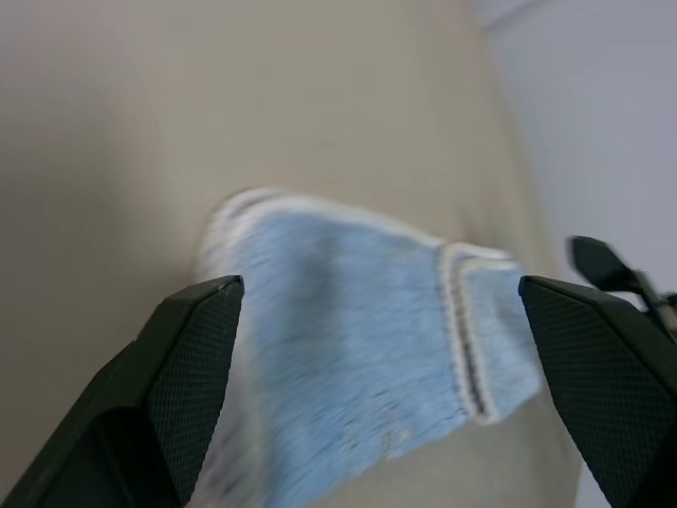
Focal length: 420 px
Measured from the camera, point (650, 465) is 61 mm away.
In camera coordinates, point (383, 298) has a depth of 203 mm.
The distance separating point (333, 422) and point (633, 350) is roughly 105 mm.
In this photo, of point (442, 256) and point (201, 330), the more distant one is point (442, 256).
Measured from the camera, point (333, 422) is 146 mm away.
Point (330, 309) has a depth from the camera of 168 mm.
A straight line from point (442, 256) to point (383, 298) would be 85 mm long.
